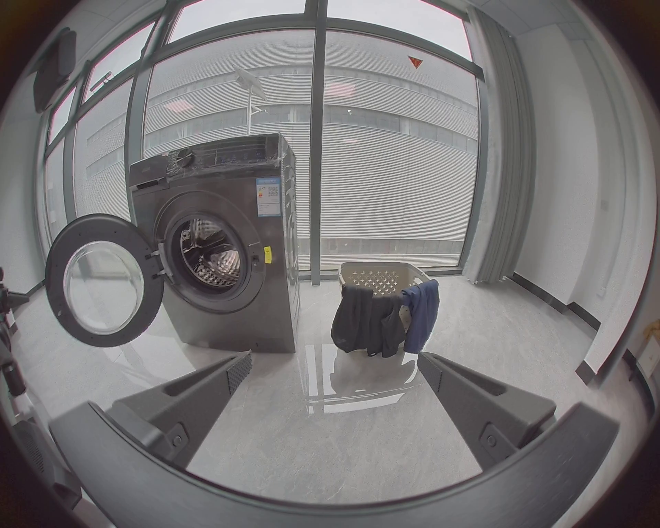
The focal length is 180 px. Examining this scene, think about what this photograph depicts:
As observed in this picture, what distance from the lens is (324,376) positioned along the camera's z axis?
644mm

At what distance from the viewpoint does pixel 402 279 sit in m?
0.87

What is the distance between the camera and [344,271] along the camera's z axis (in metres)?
0.84

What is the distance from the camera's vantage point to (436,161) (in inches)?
47.13

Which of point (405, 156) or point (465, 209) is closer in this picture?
point (405, 156)

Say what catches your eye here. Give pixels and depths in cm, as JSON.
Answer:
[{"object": "laundry basket", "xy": [382, 275], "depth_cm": 86.9}, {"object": "blue garment", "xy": [423, 312], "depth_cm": 61.1}]

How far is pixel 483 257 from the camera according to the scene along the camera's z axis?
1237 mm

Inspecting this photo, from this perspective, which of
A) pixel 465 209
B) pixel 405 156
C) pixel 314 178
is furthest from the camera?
pixel 465 209

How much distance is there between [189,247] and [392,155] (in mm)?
1371

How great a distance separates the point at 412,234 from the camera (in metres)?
1.43

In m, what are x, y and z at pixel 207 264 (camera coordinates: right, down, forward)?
(-0.484, 0.003, 0.624)

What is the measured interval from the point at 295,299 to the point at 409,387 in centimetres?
60.2

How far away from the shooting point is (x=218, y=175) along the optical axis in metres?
0.42

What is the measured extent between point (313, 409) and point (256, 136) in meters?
0.87

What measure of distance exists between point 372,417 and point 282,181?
0.80m

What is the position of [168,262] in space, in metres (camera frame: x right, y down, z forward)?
(-0.595, -0.004, 0.519)

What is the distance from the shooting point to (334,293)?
1224mm

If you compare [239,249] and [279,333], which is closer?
[239,249]
